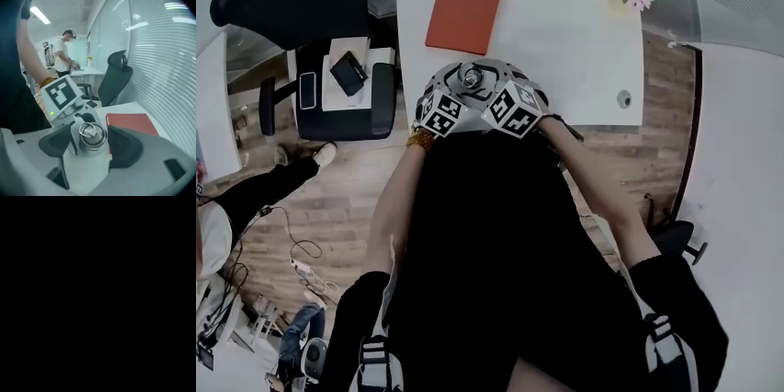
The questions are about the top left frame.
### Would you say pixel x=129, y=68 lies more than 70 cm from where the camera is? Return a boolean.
False

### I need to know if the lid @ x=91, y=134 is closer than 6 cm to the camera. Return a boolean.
False

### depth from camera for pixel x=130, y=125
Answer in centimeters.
23.2

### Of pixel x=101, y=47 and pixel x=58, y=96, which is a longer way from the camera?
pixel x=101, y=47

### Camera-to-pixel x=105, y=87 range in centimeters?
68.5

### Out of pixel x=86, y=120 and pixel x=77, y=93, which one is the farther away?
pixel x=86, y=120

